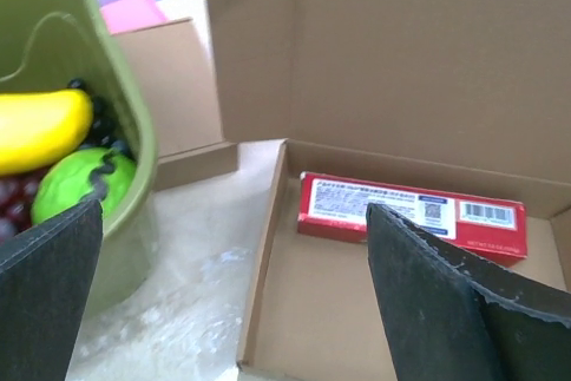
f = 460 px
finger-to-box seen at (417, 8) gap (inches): 7
